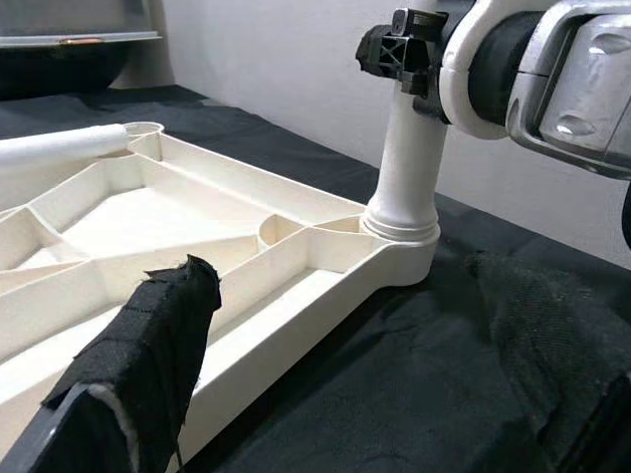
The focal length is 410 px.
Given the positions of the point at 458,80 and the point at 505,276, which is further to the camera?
the point at 458,80

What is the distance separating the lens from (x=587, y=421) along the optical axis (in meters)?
0.064

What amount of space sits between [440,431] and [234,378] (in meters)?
0.101

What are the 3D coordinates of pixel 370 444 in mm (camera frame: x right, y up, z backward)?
(25, -95, -186)

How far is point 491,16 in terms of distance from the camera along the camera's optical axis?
16.7 cm

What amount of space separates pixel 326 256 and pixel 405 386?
0.115m

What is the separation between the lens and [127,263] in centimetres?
25.4

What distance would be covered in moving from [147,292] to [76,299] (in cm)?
19.7

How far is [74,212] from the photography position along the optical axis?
0.360 meters

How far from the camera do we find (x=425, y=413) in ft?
0.659

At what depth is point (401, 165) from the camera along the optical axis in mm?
272

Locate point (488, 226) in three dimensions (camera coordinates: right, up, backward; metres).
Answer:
(0.166, 0.010, -0.390)

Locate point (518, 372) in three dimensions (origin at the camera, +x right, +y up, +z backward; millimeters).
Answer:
(41, -27, -81)

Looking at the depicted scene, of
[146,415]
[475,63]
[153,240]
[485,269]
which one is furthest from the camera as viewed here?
[153,240]

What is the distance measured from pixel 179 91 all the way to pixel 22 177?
22.53 inches

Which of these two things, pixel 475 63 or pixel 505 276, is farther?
pixel 475 63

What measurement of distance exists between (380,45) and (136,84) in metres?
0.839

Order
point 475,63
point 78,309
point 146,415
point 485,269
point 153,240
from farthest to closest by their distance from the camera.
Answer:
point 153,240, point 78,309, point 475,63, point 485,269, point 146,415

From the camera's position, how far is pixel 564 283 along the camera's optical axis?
7.6cm

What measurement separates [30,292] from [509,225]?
390 mm

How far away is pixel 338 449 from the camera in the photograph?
0.602 ft

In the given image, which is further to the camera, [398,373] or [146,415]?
[398,373]

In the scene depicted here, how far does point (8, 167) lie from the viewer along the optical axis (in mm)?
342
